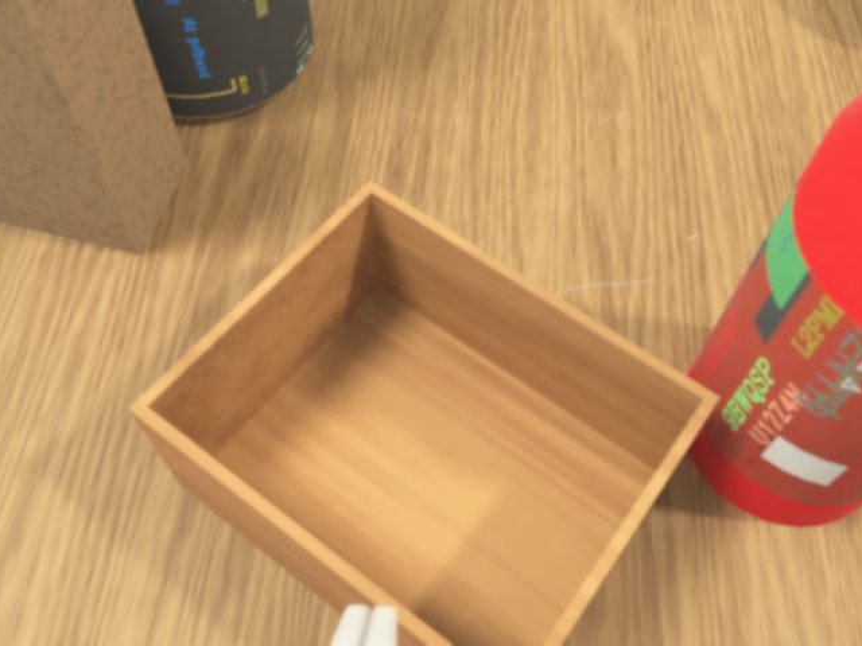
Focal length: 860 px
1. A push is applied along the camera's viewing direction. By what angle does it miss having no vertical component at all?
about 59 deg
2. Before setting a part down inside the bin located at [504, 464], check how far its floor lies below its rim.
about 0.039 metres
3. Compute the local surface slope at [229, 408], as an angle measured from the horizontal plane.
about 90 deg
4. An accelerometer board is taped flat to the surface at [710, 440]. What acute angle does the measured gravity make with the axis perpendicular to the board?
about 89 deg
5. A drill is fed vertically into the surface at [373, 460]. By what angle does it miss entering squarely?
about 0 deg
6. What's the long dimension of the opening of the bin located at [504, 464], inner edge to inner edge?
about 0.085 metres
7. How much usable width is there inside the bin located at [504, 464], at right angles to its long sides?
about 0.067 metres
